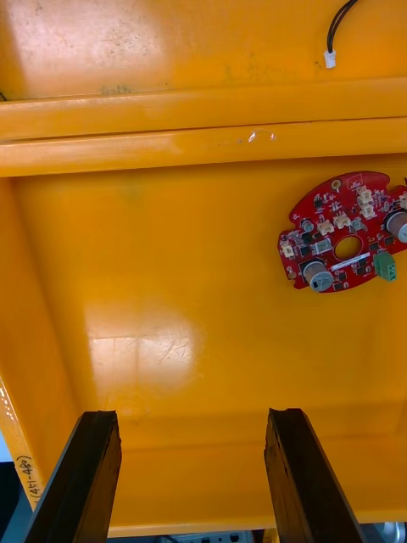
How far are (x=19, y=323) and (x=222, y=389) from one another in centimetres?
17.3

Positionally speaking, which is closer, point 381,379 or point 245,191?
point 245,191

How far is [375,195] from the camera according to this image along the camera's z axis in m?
0.210

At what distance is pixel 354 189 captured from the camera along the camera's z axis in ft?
0.677

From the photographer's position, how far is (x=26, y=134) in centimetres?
14.6

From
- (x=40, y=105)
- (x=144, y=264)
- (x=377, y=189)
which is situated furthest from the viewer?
(x=144, y=264)

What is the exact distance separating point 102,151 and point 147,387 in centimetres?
21.2

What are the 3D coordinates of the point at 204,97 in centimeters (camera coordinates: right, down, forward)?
(0.4, -7.0, 14.1)

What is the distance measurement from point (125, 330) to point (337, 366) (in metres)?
0.183

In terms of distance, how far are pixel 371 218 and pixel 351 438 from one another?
22.2cm

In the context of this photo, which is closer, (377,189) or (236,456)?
(377,189)

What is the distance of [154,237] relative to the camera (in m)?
0.233

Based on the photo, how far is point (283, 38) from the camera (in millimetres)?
187

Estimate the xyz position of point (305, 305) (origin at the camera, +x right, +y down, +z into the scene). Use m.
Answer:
(0.085, 0.032, 0.257)

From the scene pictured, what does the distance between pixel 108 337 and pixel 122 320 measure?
21 mm

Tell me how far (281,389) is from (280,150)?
0.721 feet

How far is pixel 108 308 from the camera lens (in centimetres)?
25.7

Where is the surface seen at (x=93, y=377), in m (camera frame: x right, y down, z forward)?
(-0.087, 0.099, 0.285)

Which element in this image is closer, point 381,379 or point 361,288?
point 361,288

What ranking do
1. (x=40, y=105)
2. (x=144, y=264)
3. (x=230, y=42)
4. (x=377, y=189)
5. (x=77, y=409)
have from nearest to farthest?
(x=40, y=105), (x=230, y=42), (x=377, y=189), (x=144, y=264), (x=77, y=409)

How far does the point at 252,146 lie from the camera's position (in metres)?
0.149

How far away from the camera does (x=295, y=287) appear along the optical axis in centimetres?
24.5

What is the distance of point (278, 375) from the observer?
28.6 cm
